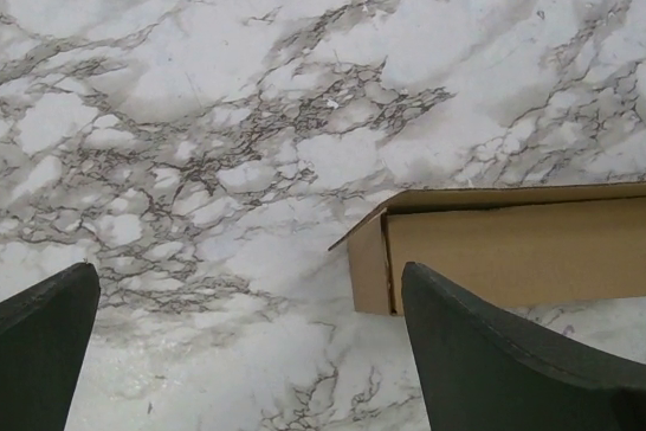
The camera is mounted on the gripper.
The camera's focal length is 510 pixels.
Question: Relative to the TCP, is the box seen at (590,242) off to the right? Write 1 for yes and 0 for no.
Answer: 1

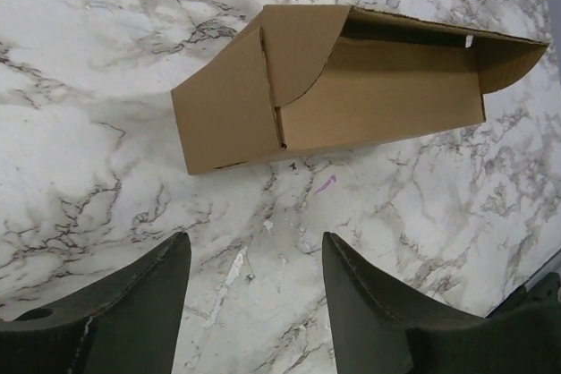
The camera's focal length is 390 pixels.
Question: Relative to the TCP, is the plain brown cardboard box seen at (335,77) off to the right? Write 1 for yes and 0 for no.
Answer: 1

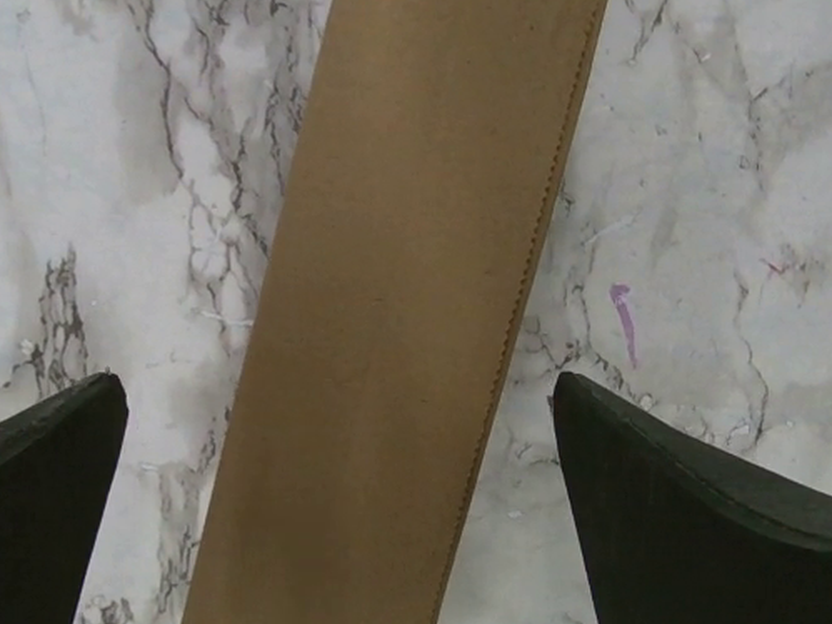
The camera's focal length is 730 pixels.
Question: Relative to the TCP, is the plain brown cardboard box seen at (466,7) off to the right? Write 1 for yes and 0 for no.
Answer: 1

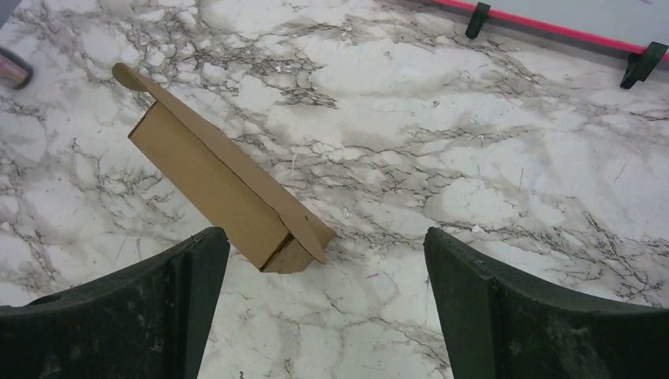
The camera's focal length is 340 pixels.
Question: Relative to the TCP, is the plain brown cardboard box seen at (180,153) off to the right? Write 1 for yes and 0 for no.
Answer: 0

